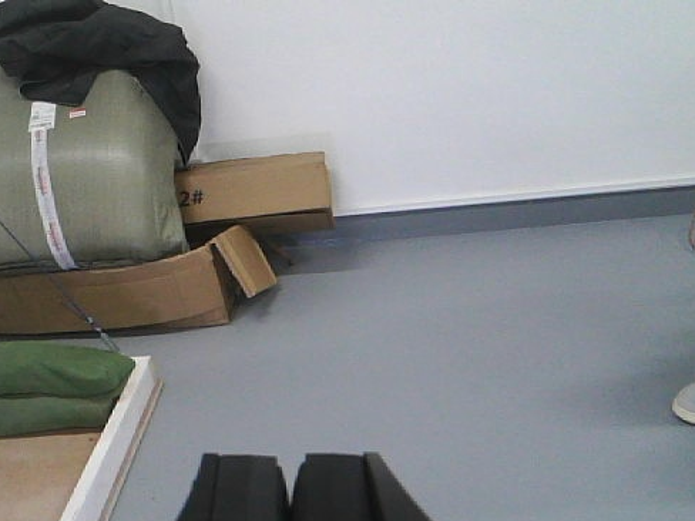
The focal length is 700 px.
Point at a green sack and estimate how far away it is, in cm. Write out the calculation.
Pixel: (7, 369)
Edge pixels: (27, 340), (29, 393)
Size in pixels = sqrt((29 - 27)^2 + (393 - 340)^2) = 53 px
True size: about 13.1 cm
Distance from the camera = focal length * true size / size in pixels = 700 * 13.1 / 53 = 173.0 cm
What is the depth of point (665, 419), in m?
1.50
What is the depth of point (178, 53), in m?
2.07
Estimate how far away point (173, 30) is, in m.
2.08
